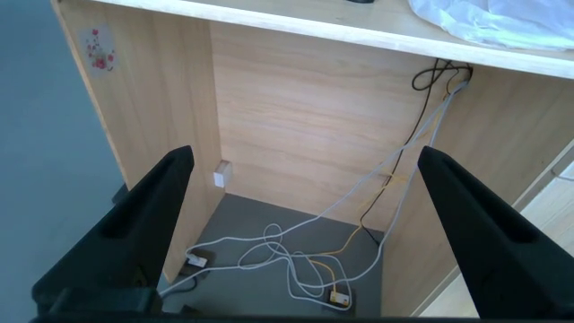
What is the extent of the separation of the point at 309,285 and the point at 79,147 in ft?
4.957

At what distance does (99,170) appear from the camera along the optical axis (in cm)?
157.8

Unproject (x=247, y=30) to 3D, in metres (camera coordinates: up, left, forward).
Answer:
(0.429, 0.124, 0.923)

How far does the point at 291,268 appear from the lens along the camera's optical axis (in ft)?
3.913

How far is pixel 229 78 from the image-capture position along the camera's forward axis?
1042 mm

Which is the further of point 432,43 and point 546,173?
point 546,173

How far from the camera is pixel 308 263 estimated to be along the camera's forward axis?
3.987 ft

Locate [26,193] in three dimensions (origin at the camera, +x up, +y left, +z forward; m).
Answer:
(-0.125, 1.272, 1.449)

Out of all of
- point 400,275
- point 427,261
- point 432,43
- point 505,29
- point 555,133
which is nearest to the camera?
point 432,43

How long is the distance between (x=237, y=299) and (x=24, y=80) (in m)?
2.207

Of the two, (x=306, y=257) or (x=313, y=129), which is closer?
(x=313, y=129)

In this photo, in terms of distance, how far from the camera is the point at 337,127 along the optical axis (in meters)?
1.061

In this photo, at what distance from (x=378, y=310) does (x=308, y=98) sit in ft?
2.717

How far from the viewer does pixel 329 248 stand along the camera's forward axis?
1.260 m

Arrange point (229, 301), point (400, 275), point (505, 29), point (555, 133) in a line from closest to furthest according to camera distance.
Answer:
point (505, 29), point (555, 133), point (400, 275), point (229, 301)

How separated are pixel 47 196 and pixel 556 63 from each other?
185.9 centimetres

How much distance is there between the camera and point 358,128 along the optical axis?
104.3 cm

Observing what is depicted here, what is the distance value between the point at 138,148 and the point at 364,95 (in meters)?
0.685

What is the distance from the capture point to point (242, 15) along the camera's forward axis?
0.339 metres

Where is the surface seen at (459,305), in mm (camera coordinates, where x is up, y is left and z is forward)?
(-327, -410, 704)

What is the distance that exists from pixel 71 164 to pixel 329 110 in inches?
56.96

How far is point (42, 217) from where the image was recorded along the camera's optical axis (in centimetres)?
135.4
